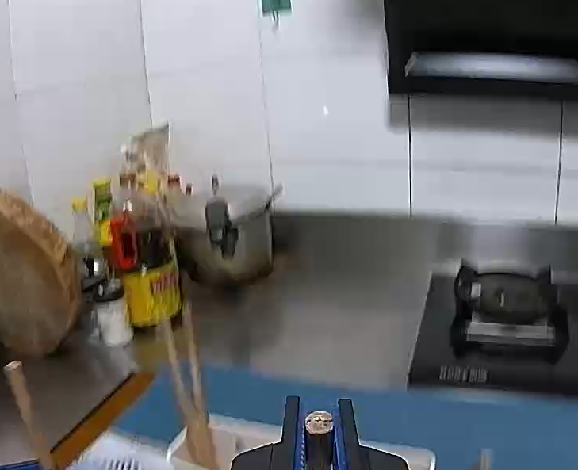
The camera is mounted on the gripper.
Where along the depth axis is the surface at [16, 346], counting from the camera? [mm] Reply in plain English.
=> Maybe 821 mm.
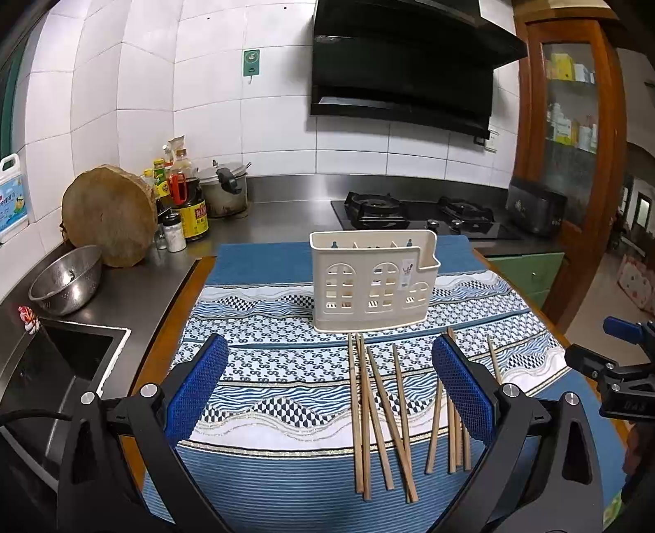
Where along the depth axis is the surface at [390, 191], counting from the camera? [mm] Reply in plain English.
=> Maybe 1122 mm.
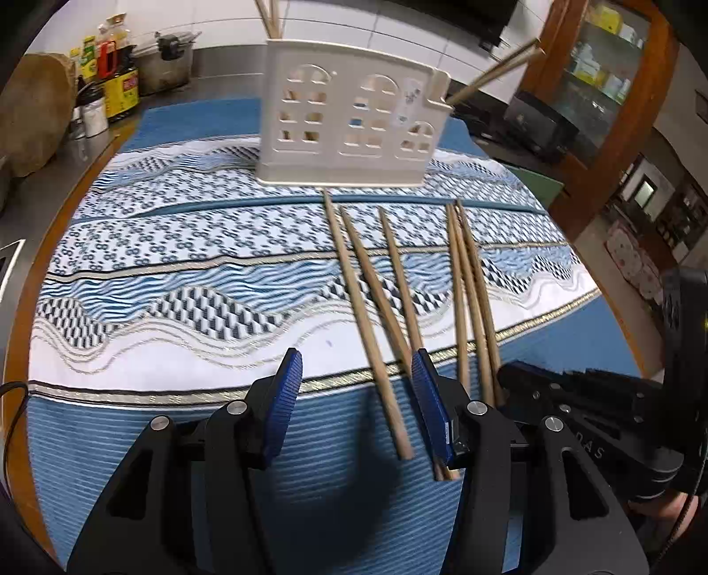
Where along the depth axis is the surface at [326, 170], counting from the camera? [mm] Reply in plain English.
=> Maybe 249 mm.
